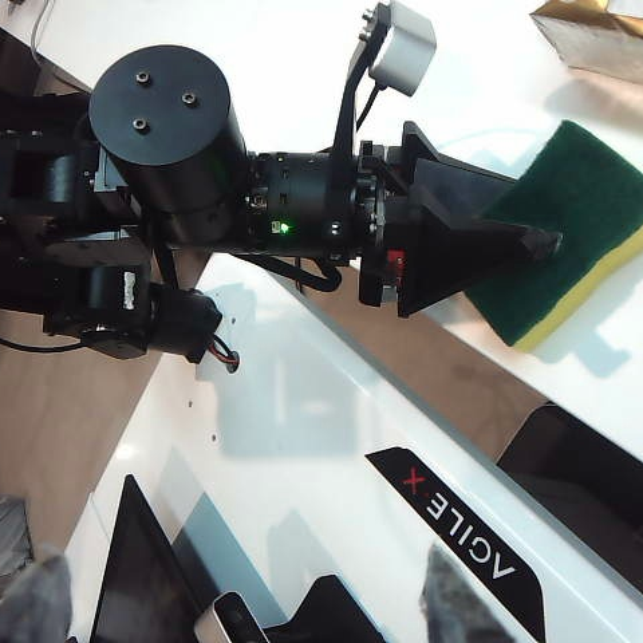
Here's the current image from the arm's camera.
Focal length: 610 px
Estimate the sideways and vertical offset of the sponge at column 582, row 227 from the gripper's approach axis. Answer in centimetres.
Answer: 14.0 centimetres right, 3.8 centimetres down
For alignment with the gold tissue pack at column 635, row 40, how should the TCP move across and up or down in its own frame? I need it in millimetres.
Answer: 151 millimetres right, 45 millimetres up
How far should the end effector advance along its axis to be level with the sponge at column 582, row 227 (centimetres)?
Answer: 22.4 centimetres
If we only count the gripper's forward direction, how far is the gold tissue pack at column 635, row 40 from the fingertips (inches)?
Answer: 9.4 inches
